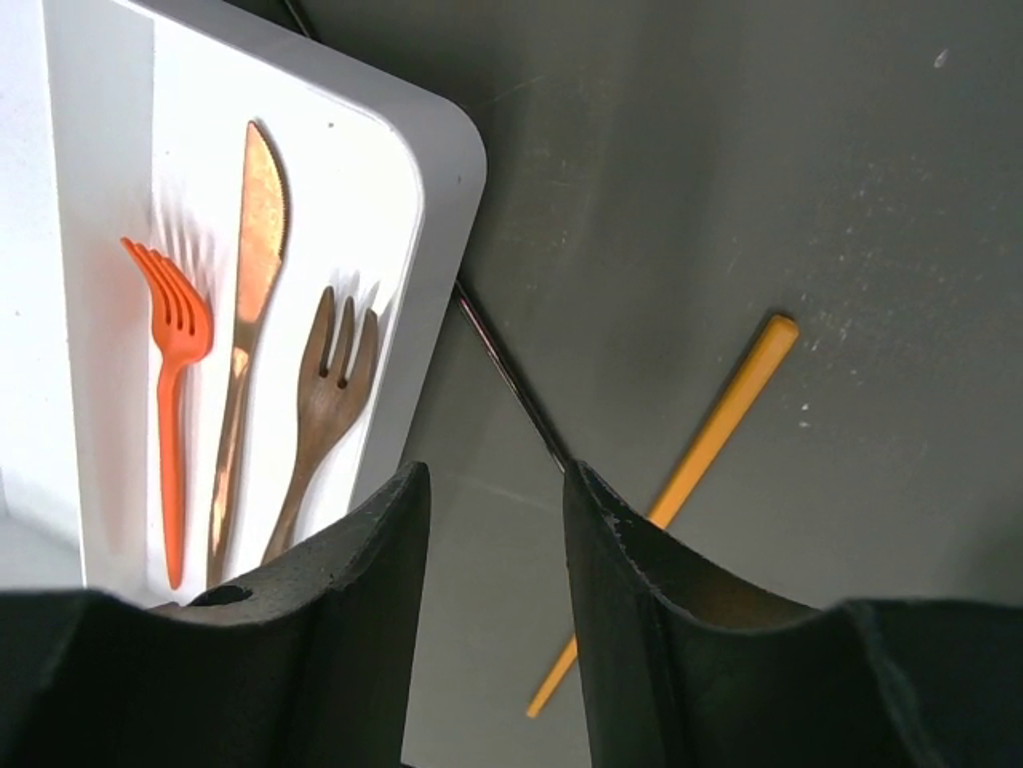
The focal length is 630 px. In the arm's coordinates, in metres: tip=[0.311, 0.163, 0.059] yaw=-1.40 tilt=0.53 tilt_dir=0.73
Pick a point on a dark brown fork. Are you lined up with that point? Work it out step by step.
Dark brown fork: pixel (331, 399)
Going straight down, the gripper lands at: (542, 395)
Error right in the image ≈ -0.066 m
Error up in the image ≈ -0.007 m
Image right, in the arm's axes = (cos(yaw), sin(yaw)) = (cos(-1.40), sin(-1.40)) = (0.170, -0.985)
Image up, in the arm's axes = (-sin(yaw), cos(yaw)) = (0.985, 0.170)
Move = error right * image right + error up * image up = -0.066 * (0.170, -0.985) + (-0.007) * (0.985, 0.170) = (-0.018, 0.064) m
Target = tip + move = (0.311, 0.163) + (-0.018, 0.064) = (0.293, 0.227) m
Length of the move = sqrt((-0.018)^2 + 0.064^2) = 0.066 m
Lined up (within 0.02 m)? 0.066 >= 0.02, so no
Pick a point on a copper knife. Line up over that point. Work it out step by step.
Copper knife: pixel (264, 208)
Going straight down, the gripper lands at: (542, 395)
Error right in the image ≈ -0.082 m
Error up in the image ≈ 0.052 m
Image right, in the arm's axes = (cos(yaw), sin(yaw)) = (cos(-1.40), sin(-1.40)) = (0.170, -0.985)
Image up, in the arm's axes = (-sin(yaw), cos(yaw)) = (0.985, 0.170)
Move = error right * image right + error up * image up = -0.082 * (0.170, -0.985) + 0.052 * (0.985, 0.170) = (0.037, 0.090) m
Target = tip + move = (0.311, 0.163) + (0.037, 0.090) = (0.348, 0.253) m
Length of the move = sqrt(0.037^2 + 0.090^2) = 0.097 m
Lined up before moving (within 0.02 m)? 0.097 >= 0.02, so no
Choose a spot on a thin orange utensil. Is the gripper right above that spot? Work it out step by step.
Thin orange utensil: pixel (183, 319)
Going straight down, the gripper lands at: (542, 395)
Error right in the image ≈ -0.121 m
Error up in the image ≈ 0.014 m
Image right, in the arm's axes = (cos(yaw), sin(yaw)) = (cos(-1.40), sin(-1.40)) = (0.170, -0.985)
Image up, in the arm's axes = (-sin(yaw), cos(yaw)) = (0.985, 0.170)
Move = error right * image right + error up * image up = -0.121 * (0.170, -0.985) + 0.014 * (0.985, 0.170) = (-0.007, 0.122) m
Target = tip + move = (0.311, 0.163) + (-0.007, 0.122) = (0.304, 0.285) m
Length of the move = sqrt((-0.007)^2 + 0.122^2) = 0.122 m
Lined up (within 0.02 m)? 0.122 >= 0.02, so no
